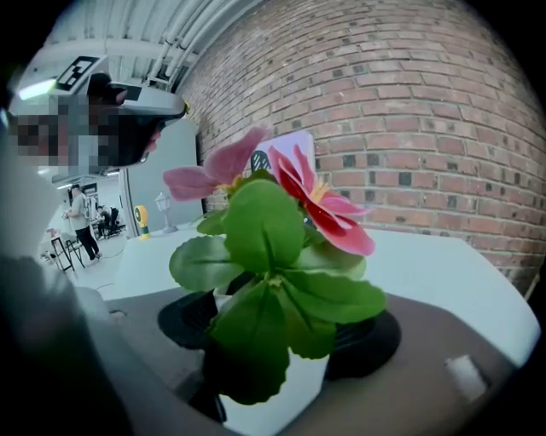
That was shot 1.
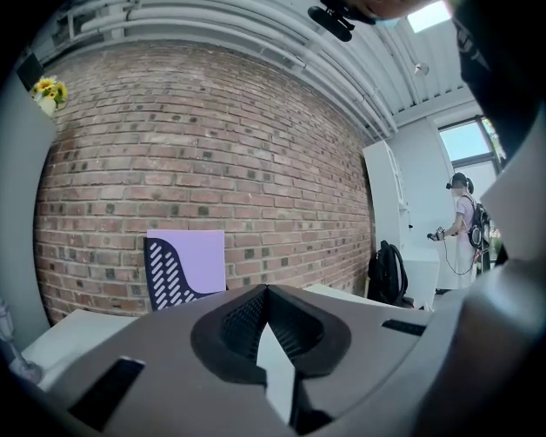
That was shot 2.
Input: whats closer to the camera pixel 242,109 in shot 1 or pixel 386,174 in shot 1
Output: Pixel 386,174 in shot 1
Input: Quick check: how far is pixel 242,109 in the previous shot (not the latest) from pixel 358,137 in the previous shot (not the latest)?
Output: 60.2 cm
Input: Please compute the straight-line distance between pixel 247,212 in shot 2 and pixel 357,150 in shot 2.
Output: 152.4 cm
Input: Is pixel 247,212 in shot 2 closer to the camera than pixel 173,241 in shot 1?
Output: No
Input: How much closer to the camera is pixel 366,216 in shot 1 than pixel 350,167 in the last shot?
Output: 72.0 cm
